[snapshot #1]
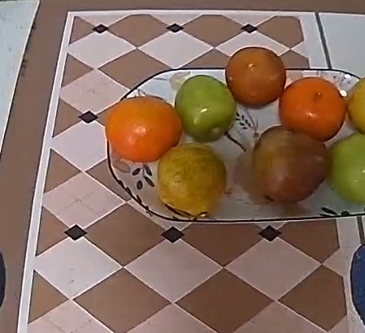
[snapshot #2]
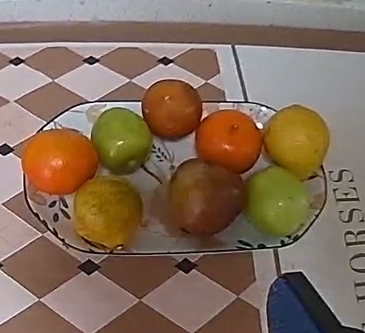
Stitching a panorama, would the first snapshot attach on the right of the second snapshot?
no
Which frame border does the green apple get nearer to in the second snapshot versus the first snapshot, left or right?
left
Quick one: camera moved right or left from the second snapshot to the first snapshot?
left
